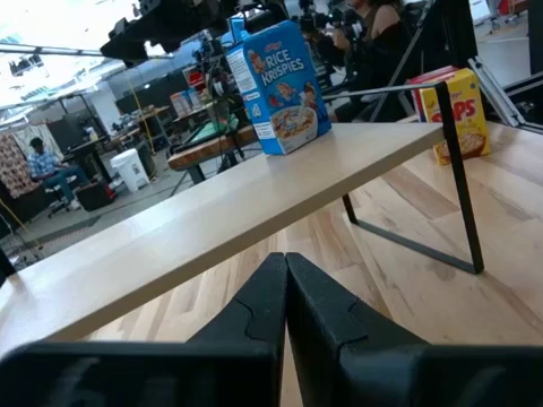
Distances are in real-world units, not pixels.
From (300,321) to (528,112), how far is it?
0.822m

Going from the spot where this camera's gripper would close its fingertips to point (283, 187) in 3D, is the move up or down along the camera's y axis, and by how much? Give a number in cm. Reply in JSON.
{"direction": "up", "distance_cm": 3.4}

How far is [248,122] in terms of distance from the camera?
179.7 centimetres

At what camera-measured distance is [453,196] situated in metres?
0.494

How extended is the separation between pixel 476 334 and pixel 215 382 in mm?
313

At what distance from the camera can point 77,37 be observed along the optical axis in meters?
4.336

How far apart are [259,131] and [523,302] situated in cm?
29.4

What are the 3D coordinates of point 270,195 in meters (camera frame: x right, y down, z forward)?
(-0.001, -0.007, 0.303)

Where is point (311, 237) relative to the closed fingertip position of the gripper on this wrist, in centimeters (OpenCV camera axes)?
(5.2, 3.0, 42.3)

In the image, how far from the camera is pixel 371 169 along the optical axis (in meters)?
0.283

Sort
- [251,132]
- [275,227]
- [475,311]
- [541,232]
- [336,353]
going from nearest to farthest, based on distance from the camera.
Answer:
[336,353] → [275,227] → [475,311] → [541,232] → [251,132]

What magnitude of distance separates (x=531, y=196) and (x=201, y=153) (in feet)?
5.044

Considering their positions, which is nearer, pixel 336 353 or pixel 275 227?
pixel 336 353

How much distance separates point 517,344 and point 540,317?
0.032 m

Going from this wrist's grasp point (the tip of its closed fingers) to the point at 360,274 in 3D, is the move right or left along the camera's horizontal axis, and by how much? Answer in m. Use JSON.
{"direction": "right", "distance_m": 0.093}

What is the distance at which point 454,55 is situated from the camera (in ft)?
2.229

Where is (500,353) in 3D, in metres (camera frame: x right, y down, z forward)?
(0.022, 0.015, 0.036)

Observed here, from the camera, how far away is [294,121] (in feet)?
1.305

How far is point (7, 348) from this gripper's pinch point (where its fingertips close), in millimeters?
214

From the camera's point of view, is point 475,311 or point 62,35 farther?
point 62,35

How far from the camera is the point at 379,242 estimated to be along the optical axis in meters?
0.457

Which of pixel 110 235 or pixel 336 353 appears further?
pixel 110 235

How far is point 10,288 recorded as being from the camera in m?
0.325

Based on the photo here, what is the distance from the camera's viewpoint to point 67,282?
29.0 cm

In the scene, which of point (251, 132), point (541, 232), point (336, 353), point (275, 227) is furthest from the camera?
point (251, 132)

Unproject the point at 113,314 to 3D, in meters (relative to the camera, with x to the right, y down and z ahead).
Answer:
(-0.101, 0.071, 0.229)

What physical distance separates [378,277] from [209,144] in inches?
60.80
